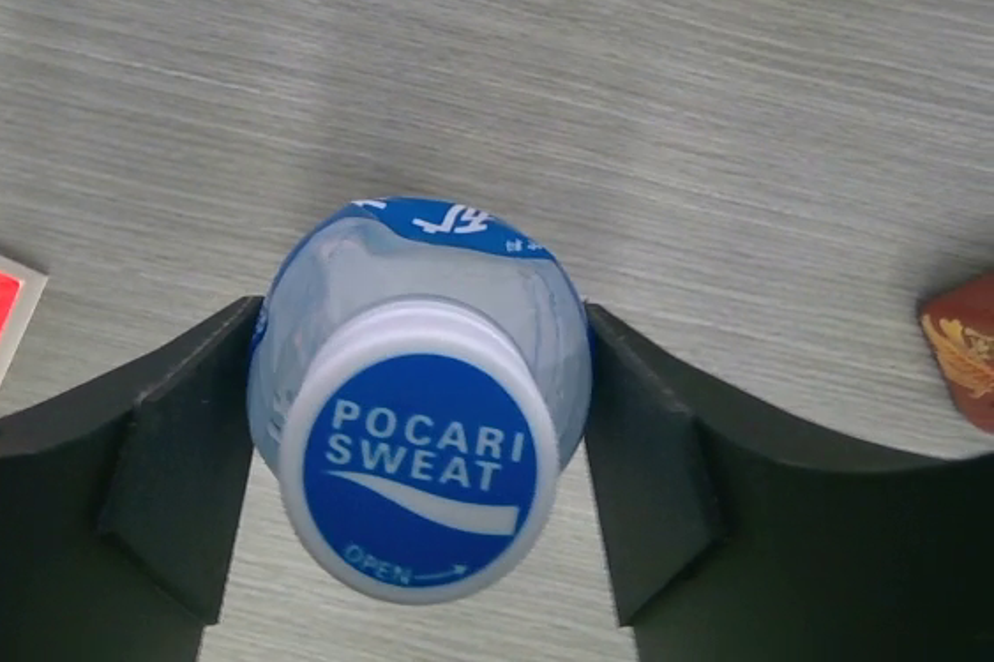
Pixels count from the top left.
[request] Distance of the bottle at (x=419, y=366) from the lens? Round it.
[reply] 9 centimeters.
